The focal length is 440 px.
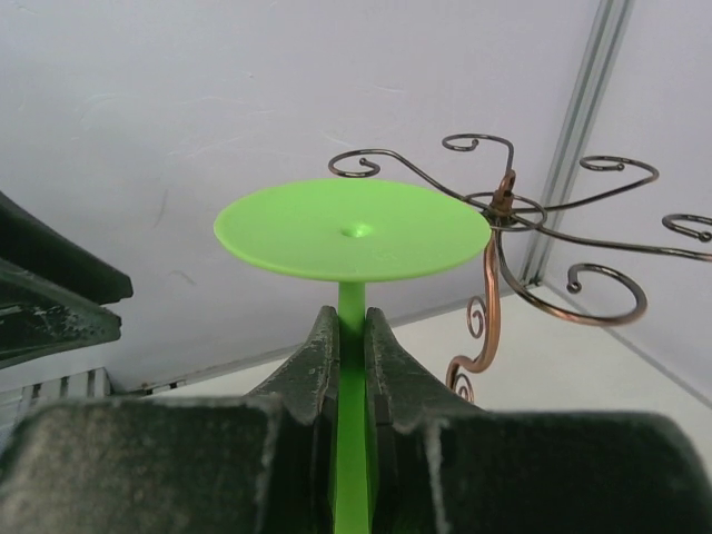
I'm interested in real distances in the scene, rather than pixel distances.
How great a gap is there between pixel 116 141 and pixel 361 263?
0.44m

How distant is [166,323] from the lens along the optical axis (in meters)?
0.57

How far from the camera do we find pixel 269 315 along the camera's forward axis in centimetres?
64.0

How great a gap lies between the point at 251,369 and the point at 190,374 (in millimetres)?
110

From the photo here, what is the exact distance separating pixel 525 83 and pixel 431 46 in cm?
17.5

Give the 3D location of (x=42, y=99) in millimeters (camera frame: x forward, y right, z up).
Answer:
(399, -294, 155)

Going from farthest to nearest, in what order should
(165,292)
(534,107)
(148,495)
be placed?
(534,107), (165,292), (148,495)

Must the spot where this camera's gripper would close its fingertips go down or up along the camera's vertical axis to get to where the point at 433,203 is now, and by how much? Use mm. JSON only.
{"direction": "up", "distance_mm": 38}

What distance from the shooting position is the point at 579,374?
0.60 m

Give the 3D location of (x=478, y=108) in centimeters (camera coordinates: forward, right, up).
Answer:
(60.9, 16.8, 22.3)

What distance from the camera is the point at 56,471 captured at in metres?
0.03

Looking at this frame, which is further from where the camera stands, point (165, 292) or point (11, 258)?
point (165, 292)

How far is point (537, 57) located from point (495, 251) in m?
0.45

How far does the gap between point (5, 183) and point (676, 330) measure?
0.84 m

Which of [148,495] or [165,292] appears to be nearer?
[148,495]

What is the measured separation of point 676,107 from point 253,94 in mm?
535

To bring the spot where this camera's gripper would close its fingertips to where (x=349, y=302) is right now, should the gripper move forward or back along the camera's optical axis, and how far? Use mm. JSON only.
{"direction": "back", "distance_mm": 19}

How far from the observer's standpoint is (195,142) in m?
0.48

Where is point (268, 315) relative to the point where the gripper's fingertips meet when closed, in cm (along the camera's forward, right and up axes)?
(48.9, -13.2, -5.4)

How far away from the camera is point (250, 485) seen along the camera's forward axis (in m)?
0.03

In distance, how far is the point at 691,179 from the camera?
0.56 metres

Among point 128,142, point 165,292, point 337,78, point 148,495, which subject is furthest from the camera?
point 165,292

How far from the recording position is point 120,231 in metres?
0.49

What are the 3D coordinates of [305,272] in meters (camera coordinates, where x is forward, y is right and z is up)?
(0.101, -0.013, -0.001)

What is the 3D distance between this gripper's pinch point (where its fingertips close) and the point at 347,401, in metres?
0.03

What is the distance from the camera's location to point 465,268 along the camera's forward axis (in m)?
0.77

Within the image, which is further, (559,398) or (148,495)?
(559,398)
